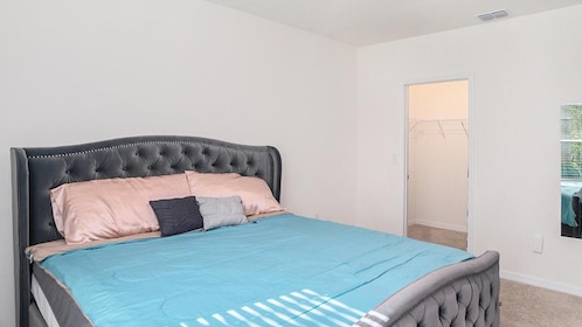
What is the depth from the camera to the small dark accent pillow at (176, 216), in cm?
247.0
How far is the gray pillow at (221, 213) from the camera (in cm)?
265.4
